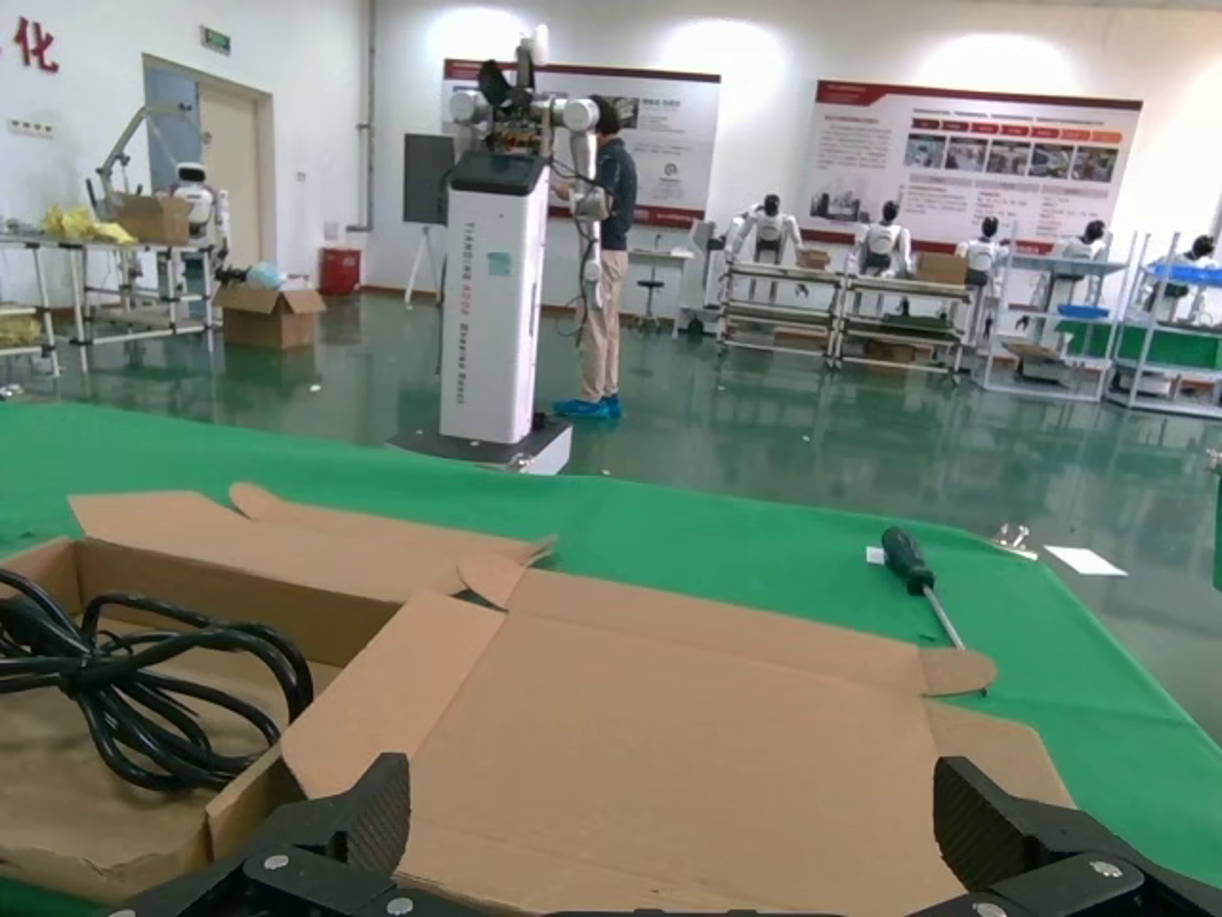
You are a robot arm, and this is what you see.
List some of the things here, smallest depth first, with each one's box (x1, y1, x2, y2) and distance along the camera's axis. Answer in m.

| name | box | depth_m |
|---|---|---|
| open cardboard box | [71, 485, 1067, 915] | 0.334 |
| black coiled cable | [0, 569, 313, 791] | 0.344 |
| black screwdriver | [882, 527, 964, 650] | 0.659 |
| white robot | [405, 27, 609, 474] | 2.555 |
| white paper | [1046, 546, 1127, 577] | 2.736 |
| metal rack | [0, 237, 61, 376] | 3.709 |
| brown cardboard box | [116, 193, 191, 246] | 4.319 |
| white robot | [166, 162, 231, 267] | 4.738 |
| metal rack | [1106, 233, 1222, 418] | 4.746 |
| brown cardboard box | [216, 285, 325, 350] | 4.988 |
| green exit sign | [200, 27, 231, 55] | 5.075 |
| metal rack | [974, 235, 1136, 403] | 5.357 |
| metal rack | [832, 275, 976, 382] | 5.442 |
| brown cardboard box | [916, 252, 968, 287] | 5.488 |
| white robot | [726, 193, 802, 302] | 5.629 |
| brown cardboard box | [796, 248, 831, 269] | 5.677 |
| metal rack | [718, 262, 844, 357] | 5.915 |
| red box | [319, 248, 361, 296] | 6.262 |

